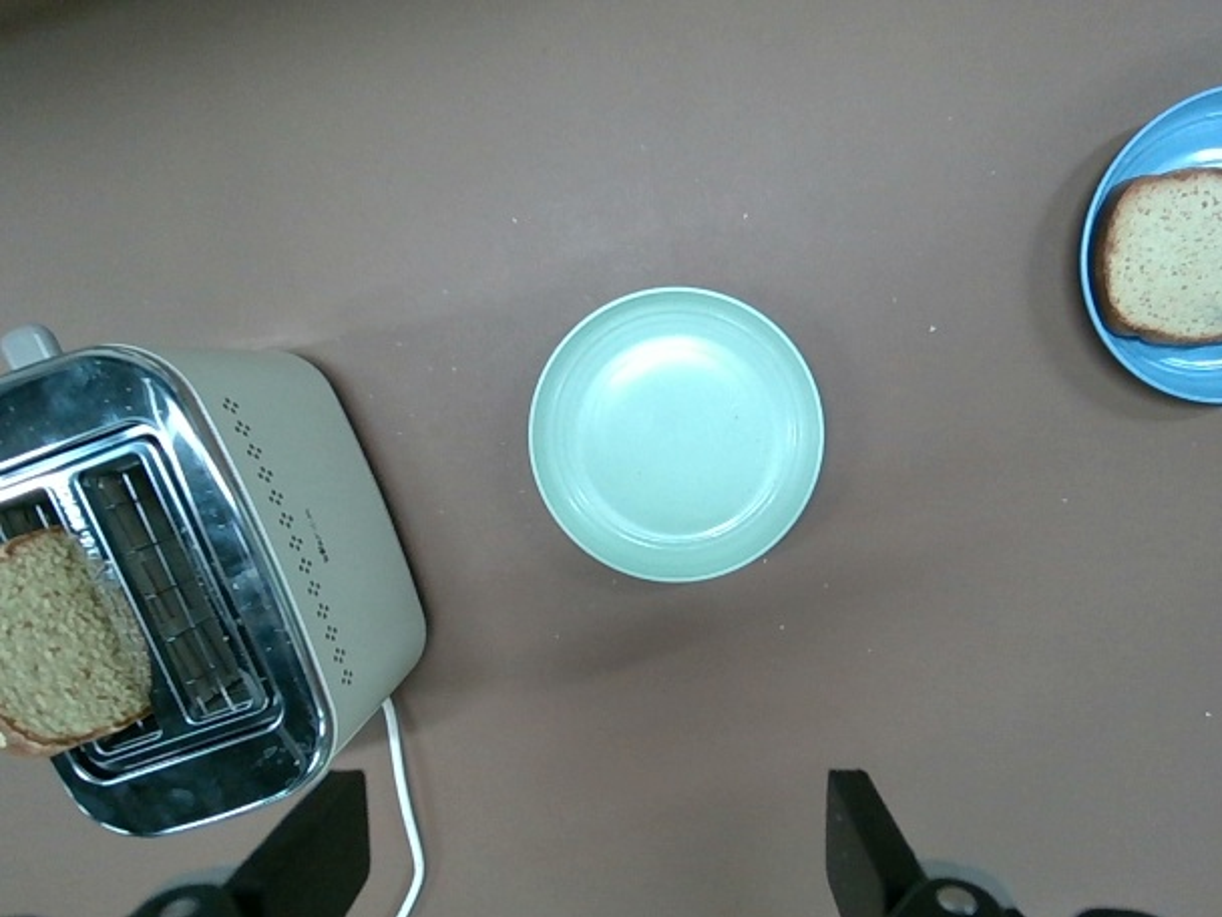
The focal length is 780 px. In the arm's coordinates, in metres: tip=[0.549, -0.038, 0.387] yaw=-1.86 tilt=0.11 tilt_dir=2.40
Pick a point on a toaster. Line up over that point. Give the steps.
Toaster: pixel (208, 473)
Where the gripper would land: (661, 476)
Offset right in the image ~ -0.213 m
Offset up in the image ~ 0.034 m
Image right, in the arm's axes = (cos(yaw), sin(yaw)) = (cos(-1.86), sin(-1.86)) = (-0.285, -0.958)
Image up, in the arm's axes = (-sin(yaw), cos(yaw)) = (0.958, -0.285)
Move = offset right * image right + offset up * image up = -0.213 * (-0.285, -0.958) + 0.034 * (0.958, -0.285) = (0.093, 0.194) m
Goal = tip + move = (0.549, -0.038) + (0.093, 0.194) = (0.642, 0.156) m
Distance to move = sqrt(0.093**2 + 0.194**2) = 0.215 m
Lined up already (within 0.02 m)? 0.215 >= 0.02, so no
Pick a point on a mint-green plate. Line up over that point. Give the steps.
Mint-green plate: pixel (676, 433)
Where the gripper would land: (661, 476)
Offset right in the image ~ 0.011 m
Offset up in the image ~ 0.030 m
Image right, in the arm's axes = (cos(yaw), sin(yaw)) = (cos(-1.86), sin(-1.86)) = (-0.285, -0.958)
Image up, in the arm's axes = (-sin(yaw), cos(yaw)) = (0.958, -0.285)
Move = offset right * image right + offset up * image up = 0.011 * (-0.285, -0.958) + 0.030 * (0.958, -0.285) = (0.026, -0.019) m
Goal = tip + move = (0.549, -0.038) + (0.026, -0.019) = (0.575, -0.057) m
Distance to move = sqrt(0.026**2 + (-0.019)**2) = 0.032 m
Lined up already (within 0.02 m)? 0.032 >= 0.02, so no
